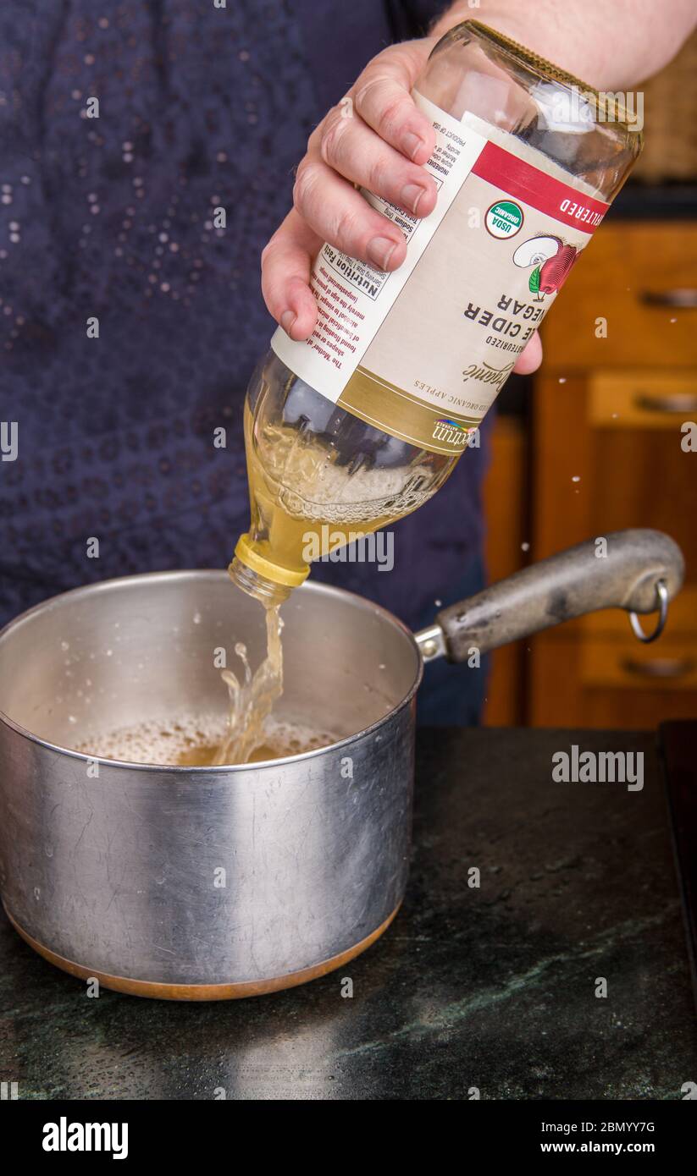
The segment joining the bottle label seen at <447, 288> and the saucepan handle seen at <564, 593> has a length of 0.237 metres.
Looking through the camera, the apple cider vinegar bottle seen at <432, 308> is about 0.793 metres away.
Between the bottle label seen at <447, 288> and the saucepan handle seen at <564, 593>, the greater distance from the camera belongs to the saucepan handle.
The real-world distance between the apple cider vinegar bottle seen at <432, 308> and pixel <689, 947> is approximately 0.325 metres.
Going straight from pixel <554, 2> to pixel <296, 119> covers 0.192 metres.
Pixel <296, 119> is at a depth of 1.088 metres.
